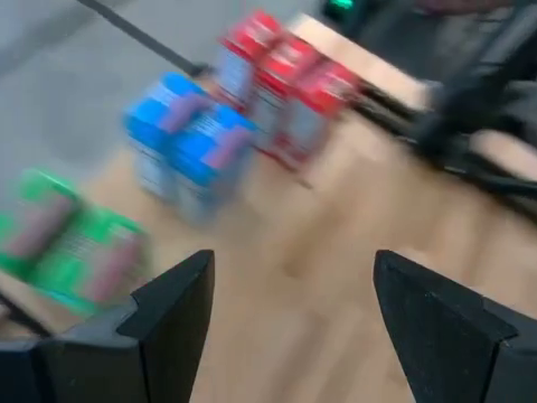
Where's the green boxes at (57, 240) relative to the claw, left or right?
I'm going with left.
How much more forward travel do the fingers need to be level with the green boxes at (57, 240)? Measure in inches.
Close to 6 inches.
